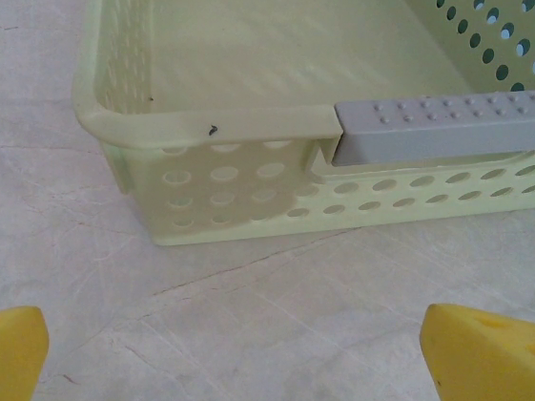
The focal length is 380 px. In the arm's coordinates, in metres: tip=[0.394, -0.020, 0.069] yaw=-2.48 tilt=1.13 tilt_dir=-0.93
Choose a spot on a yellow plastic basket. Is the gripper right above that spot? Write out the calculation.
Yellow plastic basket: pixel (219, 61)
Where the gripper would land: (224, 373)
Gap right in the image ≈ -0.005 m
Gap up in the image ≈ 0.171 m
Image right, in the arm's axes = (cos(yaw), sin(yaw)) = (cos(-2.48), sin(-2.48)) = (-0.789, -0.614)
Image up, in the arm's axes = (-sin(yaw), cos(yaw)) = (0.614, -0.789)
Move = gap right * image right + gap up * image up = -0.005 * (-0.789, -0.614) + 0.171 * (0.614, -0.789) = (0.109, -0.132) m
New position = tip + move = (0.394, -0.020) + (0.109, -0.132) = (0.503, -0.152) m
Length of the move = sqrt(0.109^2 + (-0.132)^2) = 0.171 m
Lined up (within 0.02 m)? 0.171 >= 0.02, so no
